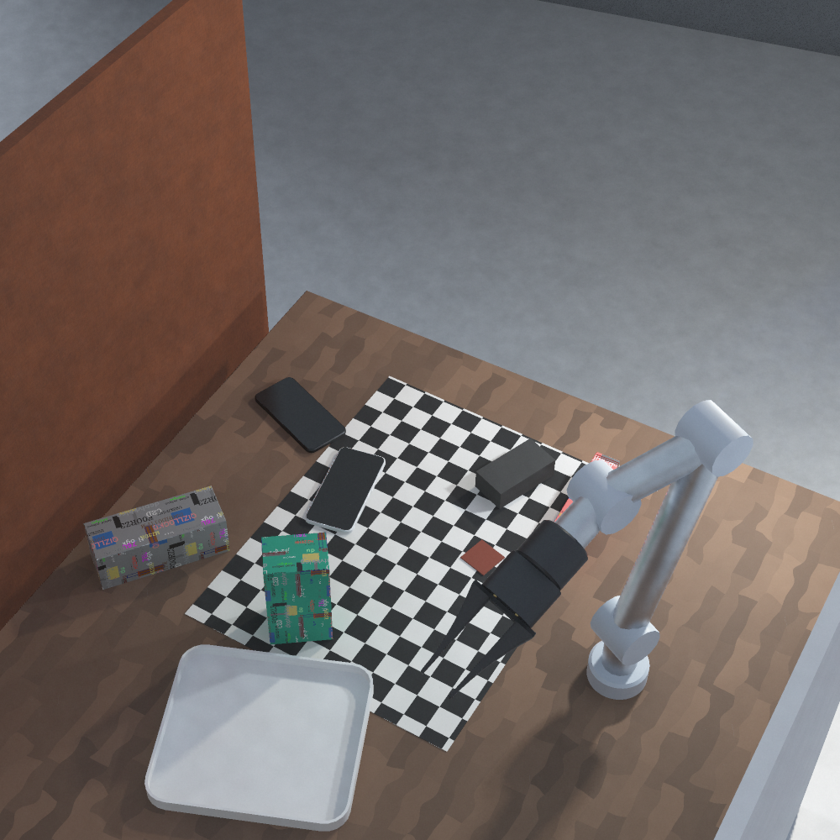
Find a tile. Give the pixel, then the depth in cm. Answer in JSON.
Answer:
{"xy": [482, 557], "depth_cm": 228.9}

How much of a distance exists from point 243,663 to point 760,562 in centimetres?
76.2

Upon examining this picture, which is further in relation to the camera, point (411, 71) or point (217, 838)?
point (411, 71)

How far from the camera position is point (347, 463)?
94.56 inches

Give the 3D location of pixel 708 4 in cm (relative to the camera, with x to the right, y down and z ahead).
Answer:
(85.7, -123.3, 466.9)

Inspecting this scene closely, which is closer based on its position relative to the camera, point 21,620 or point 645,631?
point 645,631

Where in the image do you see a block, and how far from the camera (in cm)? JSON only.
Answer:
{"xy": [515, 473], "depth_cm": 235.7}

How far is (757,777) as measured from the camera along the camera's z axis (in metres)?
1.427

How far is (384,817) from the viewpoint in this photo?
200.6 cm

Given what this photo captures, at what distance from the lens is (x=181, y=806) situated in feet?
6.549

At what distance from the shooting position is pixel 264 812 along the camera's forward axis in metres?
2.004

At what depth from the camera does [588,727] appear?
2.100 m

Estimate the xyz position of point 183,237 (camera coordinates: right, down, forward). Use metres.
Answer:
(-0.366, -0.283, 2.434)

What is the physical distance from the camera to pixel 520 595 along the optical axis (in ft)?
6.173

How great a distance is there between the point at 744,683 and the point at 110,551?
0.897 meters

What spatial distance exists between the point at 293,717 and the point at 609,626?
17.24 inches

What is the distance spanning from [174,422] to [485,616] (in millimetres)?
708

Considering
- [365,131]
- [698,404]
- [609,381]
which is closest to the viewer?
[698,404]

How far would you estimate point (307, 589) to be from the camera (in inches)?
82.63
